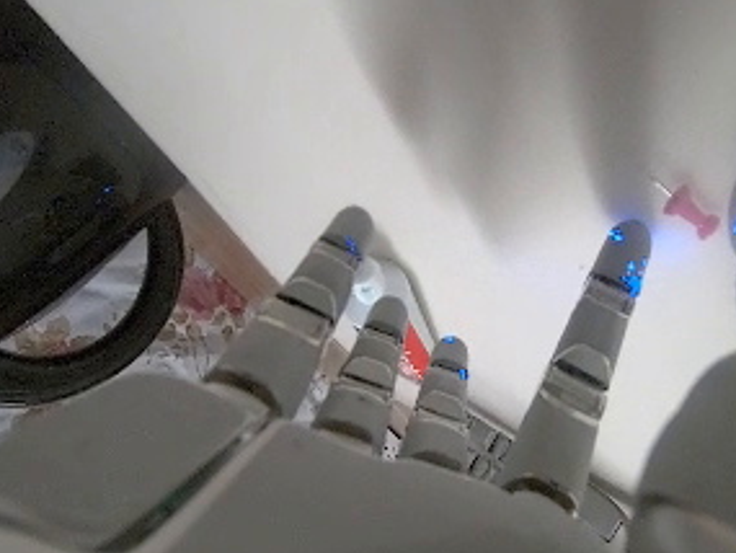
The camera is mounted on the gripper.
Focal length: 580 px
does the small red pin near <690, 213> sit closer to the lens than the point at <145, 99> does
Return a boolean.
True

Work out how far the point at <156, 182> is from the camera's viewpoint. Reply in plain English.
It's 46.5cm away.

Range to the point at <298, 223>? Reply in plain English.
Roughly 36.5cm.

